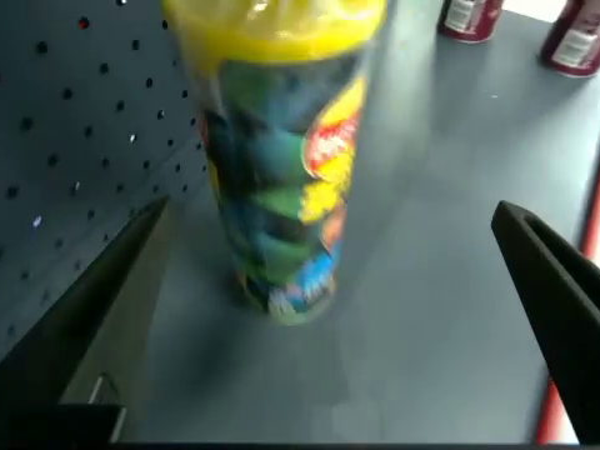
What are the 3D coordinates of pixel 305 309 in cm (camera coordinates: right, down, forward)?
(0.4, 5.6, 27.1)

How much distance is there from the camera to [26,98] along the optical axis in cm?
19.9

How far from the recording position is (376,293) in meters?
0.295

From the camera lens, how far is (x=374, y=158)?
1.227 ft

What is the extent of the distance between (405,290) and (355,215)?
0.075 m

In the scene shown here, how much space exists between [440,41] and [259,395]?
0.445 m

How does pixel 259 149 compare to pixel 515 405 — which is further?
pixel 515 405

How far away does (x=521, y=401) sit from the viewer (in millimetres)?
247

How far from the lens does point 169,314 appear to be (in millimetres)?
293

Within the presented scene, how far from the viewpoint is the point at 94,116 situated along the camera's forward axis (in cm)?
23.6

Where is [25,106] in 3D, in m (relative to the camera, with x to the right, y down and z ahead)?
(-0.132, -0.057, 0.200)

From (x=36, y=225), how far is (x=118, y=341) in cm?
18.3

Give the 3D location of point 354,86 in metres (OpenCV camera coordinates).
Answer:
(0.019, -0.048, 0.145)

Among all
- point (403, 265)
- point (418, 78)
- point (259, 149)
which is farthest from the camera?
point (418, 78)

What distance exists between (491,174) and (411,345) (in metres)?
0.179

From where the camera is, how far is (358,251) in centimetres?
31.6

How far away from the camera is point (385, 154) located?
37.7 centimetres

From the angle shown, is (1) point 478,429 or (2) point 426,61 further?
(2) point 426,61

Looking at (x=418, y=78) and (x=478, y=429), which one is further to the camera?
(x=418, y=78)

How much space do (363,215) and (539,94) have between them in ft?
0.827

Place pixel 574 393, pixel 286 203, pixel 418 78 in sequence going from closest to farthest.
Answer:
pixel 574 393 < pixel 286 203 < pixel 418 78

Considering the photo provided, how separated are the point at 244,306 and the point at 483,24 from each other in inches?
15.84

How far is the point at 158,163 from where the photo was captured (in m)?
0.295
